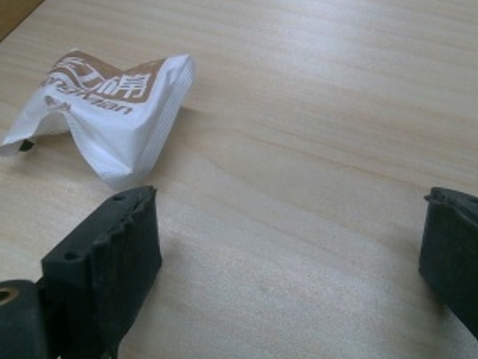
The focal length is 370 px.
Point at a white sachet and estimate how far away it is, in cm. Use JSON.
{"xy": [115, 105], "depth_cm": 10.9}
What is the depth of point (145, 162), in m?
0.11
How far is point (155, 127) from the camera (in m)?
0.11
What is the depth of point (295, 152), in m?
0.12
